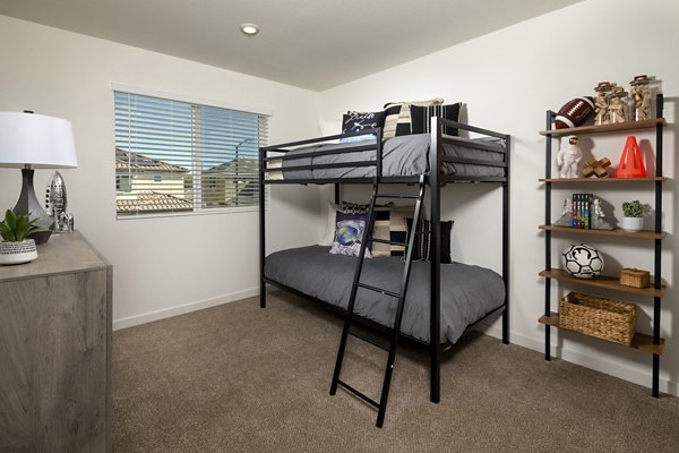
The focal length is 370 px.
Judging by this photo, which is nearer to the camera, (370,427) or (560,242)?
(370,427)

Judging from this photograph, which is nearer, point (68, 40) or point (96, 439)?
point (96, 439)

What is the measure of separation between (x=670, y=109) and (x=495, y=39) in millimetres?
1224

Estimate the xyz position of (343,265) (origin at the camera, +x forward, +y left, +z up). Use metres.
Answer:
(2.92, -0.03, -0.31)

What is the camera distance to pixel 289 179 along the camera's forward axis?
125 inches

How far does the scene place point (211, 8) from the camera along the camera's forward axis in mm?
2385

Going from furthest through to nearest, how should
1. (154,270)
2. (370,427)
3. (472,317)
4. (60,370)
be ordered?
(154,270) → (472,317) → (370,427) → (60,370)

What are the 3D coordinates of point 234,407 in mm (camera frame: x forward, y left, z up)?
(1980, 562, -970)

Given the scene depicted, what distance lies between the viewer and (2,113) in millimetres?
1547

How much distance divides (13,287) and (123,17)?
84.2 inches

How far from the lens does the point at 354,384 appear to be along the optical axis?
2.20 metres

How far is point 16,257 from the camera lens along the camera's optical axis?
51.3 inches

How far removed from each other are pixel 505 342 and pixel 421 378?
90 cm

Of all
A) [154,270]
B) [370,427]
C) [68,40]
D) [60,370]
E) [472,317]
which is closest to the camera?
[60,370]

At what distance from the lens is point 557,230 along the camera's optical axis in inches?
90.2

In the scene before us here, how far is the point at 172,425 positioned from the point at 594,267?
2.47 meters

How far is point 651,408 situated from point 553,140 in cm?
163

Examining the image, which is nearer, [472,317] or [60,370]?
[60,370]

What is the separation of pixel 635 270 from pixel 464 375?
1.15 metres

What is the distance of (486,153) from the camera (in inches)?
99.0

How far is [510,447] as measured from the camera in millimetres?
1657

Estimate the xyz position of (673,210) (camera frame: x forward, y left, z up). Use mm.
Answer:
(2037, -1848, 91)

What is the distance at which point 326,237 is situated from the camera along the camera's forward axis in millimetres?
3883
